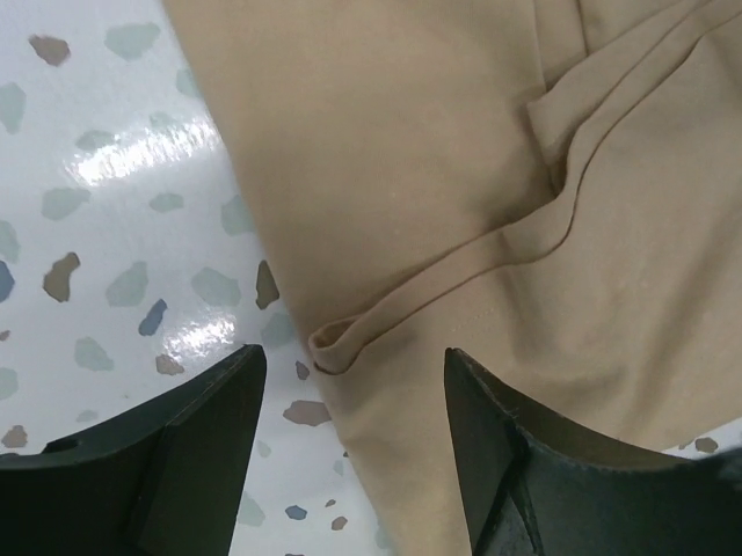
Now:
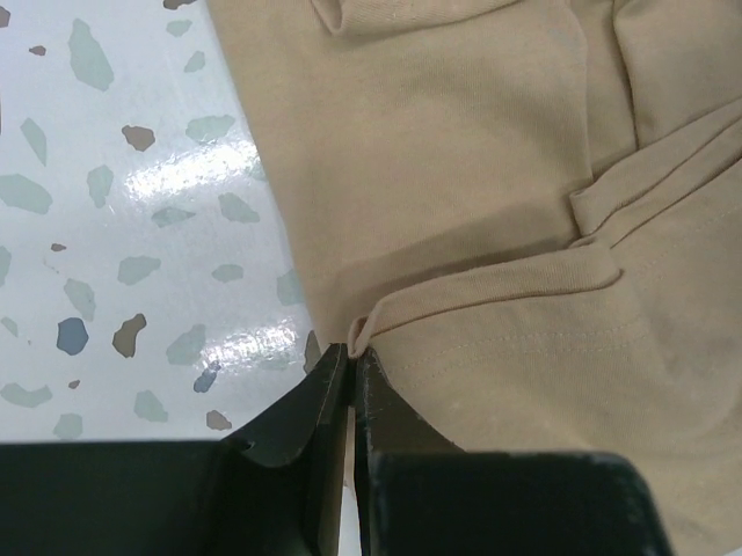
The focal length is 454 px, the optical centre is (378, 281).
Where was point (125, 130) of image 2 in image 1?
[34, 41]
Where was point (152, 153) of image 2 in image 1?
[68, 67]
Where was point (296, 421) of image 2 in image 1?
on the gripper
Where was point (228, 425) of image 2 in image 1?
[180, 369]
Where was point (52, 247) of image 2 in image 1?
out of view
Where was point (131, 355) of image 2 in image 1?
[66, 298]
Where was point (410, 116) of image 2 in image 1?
[352, 22]
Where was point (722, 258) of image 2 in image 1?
[669, 166]
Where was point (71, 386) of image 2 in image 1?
[1, 338]
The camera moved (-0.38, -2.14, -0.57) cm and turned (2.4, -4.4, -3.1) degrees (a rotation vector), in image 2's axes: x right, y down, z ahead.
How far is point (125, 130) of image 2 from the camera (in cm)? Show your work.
In image 1: (34, 41)
Lens distortion: small
Corrected for the turn = (34, 41) rotated by (-2.4, 4.4, 3.1) degrees = (104, 60)
Shift in y = 60 - 130 = -70 px
Pixels from centre = 60 - 281 = -221 px
Depth = (focal length * move down - pixels from centre * move ahead) / shift = (454 * (-2.14) - (-221) * (-0.57)) / (-70) = (-971.56 - 125.97) / (-70) = -1097.53 / (-70) = 15.7 cm
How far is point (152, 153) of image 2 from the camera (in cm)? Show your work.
In image 1: (68, 67)
Lens distortion: small
Corrected for the turn = (68, 67) rotated by (-2.4, 4.4, 3.1) degrees = (132, 85)
Shift in y = 85 - 153 = -68 px
Pixels from centre = 85 - 281 = -196 px
Depth = (focal length * move down - pixels from centre * move ahead) / shift = (454 * (-2.14) - (-196) * (-0.57)) / (-68) = (-971.56 - 111.72) / (-68) = -1083.28 / (-68) = 15.9 cm
